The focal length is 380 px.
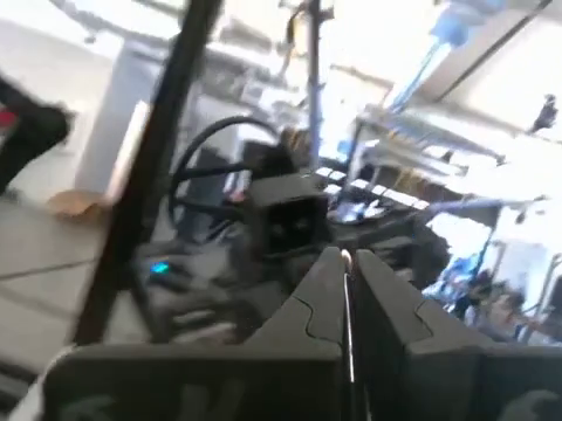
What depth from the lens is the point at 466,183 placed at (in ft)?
15.38

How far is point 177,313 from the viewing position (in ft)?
0.78

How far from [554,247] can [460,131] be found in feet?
5.74

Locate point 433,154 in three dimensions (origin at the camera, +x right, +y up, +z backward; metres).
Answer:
(1.967, 0.715, -4.706)

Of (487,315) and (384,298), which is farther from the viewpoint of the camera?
(487,315)

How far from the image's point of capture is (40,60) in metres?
4.88

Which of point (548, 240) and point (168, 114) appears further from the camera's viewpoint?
point (548, 240)

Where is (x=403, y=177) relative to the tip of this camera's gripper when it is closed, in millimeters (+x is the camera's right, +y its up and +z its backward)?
(1544, 445, -4602)

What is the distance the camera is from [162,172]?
1.673 ft

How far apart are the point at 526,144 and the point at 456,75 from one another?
140.1 cm

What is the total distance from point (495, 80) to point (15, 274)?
178.18 inches

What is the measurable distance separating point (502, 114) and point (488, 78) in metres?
0.66

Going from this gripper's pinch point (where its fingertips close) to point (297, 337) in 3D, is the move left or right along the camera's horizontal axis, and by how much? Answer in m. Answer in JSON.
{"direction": "left", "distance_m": 0.018}

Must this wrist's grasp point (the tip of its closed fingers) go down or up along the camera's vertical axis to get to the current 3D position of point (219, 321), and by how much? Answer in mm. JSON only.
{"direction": "down", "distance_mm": 48}

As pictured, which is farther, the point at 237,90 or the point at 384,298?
the point at 237,90

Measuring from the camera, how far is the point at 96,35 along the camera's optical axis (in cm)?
491.3

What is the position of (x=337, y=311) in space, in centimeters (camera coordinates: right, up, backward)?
(1.1, -1.9, -7.0)

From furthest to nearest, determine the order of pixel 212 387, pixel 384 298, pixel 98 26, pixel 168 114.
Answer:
pixel 98 26
pixel 168 114
pixel 384 298
pixel 212 387

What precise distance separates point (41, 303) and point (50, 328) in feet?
1.18

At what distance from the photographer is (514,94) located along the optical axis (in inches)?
142.84

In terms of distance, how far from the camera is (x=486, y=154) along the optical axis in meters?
4.48

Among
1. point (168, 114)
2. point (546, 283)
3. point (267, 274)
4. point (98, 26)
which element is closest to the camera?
point (267, 274)

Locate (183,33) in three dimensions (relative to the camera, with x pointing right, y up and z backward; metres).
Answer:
(-0.128, 0.235, -0.515)

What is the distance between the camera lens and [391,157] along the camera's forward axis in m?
4.68

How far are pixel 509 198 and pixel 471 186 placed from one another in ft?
1.58

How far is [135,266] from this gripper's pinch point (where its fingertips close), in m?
0.46

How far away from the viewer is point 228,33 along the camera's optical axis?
4.35 meters
